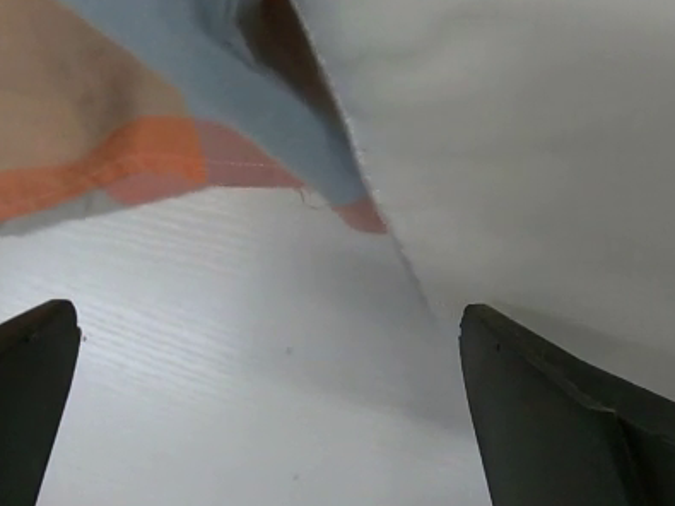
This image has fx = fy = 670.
Depth estimate for the surface at (108, 419), please. Use millimetres. Leave out the unit. Answer: 311
Give the depth of the surface at (422, 440) relative to the camera. Use millimetres. Leave out the unit. Answer: 308
Depth reading at the surface at (252, 472) in millimetres? Leave out the unit. Answer: 314
At what distance from the camera does the surface at (663, 469) appear in millimetres? Leave out the unit. Answer: 74
i need the depth for the surface at (540, 462)
Use millimetres. Leave out the unit. Answer: 106
Taking depth into account, what's the distance between the surface at (229, 486) and the surface at (359, 320) in millimetres? Leave out the unit. Answer: 103
Tell me the distance between the camera and the surface at (359, 320). Use millimetres. Leave out the unit. Answer: 297
